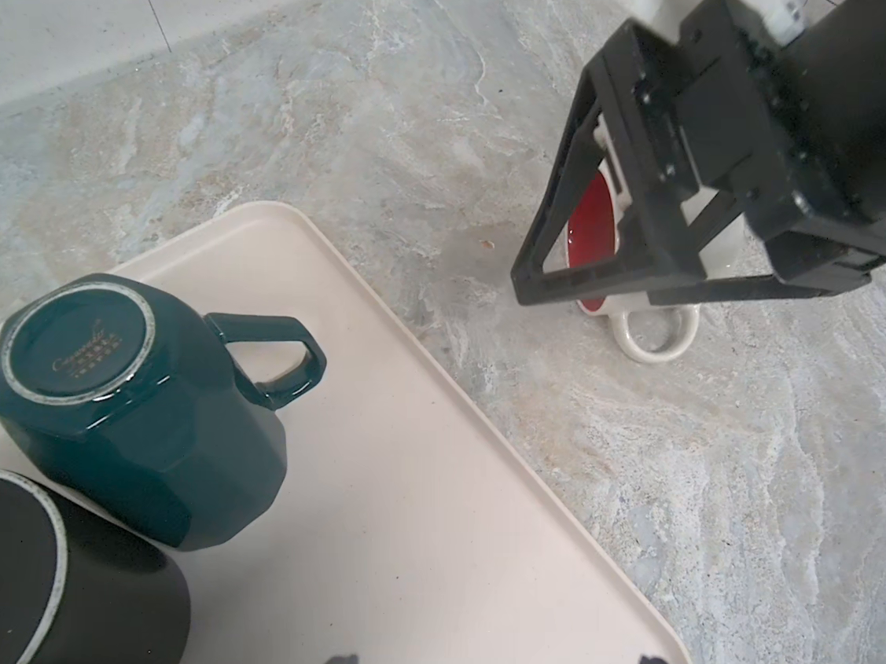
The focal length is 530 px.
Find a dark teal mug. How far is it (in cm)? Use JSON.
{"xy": [123, 397], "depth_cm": 17.1}
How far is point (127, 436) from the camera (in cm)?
17.4
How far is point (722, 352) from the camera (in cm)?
34.1
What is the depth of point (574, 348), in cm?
33.1
